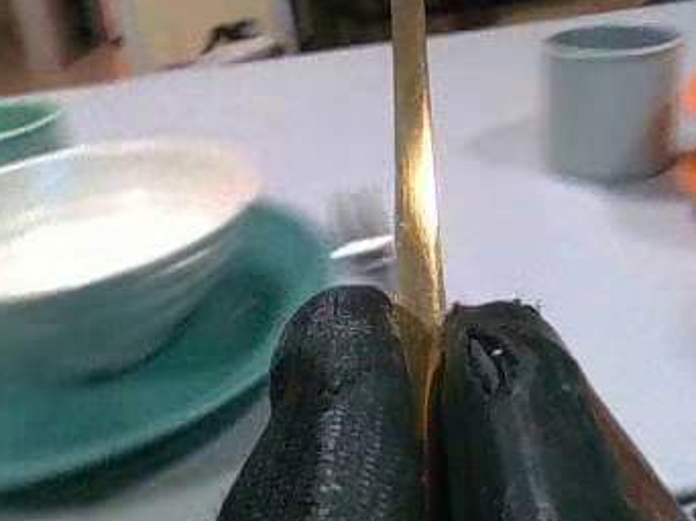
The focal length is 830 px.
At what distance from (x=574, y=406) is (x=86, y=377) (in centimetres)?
26.0

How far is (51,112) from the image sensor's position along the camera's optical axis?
1.479 feet

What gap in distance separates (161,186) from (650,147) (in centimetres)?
26.3

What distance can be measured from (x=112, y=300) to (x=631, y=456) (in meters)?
0.21

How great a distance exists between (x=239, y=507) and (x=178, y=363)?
24.8 cm

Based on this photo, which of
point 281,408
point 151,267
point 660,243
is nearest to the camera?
point 281,408

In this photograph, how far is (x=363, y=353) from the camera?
0.249 feet

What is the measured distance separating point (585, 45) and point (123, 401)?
1.090 feet

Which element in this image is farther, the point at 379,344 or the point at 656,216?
the point at 656,216

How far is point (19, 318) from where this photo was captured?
0.816ft

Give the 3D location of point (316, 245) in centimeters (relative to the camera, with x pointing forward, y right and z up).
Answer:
(34.8, -1.3, 0.6)

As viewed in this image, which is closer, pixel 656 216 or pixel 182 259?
pixel 182 259

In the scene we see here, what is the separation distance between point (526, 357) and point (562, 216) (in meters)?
0.37

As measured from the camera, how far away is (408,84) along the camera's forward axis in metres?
0.12

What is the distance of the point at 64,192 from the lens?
1.158 feet

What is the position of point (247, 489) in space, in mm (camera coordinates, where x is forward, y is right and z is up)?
(65, -8, -18)

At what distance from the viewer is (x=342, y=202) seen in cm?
44.6

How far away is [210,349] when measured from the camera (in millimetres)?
310

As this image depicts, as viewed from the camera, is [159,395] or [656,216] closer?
[159,395]

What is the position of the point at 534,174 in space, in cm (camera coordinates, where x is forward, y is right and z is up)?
(47.9, 10.8, 5.0)

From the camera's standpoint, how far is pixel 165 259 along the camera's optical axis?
10.29 inches

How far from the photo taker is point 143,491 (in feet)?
0.87

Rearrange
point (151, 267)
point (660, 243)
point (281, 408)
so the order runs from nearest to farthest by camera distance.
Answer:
point (281, 408) < point (151, 267) < point (660, 243)
